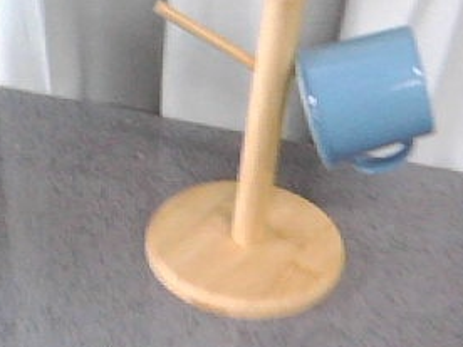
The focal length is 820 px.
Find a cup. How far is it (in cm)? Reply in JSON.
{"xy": [364, 93], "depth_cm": 46.2}
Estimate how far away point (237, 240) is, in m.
0.552
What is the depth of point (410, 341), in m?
0.519
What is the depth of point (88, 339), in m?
0.478
